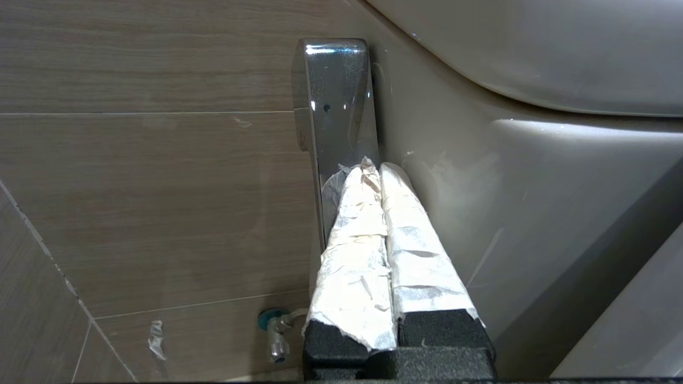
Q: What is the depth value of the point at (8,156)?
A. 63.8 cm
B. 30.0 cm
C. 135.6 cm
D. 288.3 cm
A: B.
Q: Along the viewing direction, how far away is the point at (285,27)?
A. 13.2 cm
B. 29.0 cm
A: B.
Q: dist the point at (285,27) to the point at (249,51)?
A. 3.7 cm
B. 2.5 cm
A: A.
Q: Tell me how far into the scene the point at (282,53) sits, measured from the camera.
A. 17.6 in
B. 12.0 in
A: B.
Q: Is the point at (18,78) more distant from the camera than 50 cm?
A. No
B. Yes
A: A.
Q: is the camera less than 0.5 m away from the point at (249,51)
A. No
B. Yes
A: B.
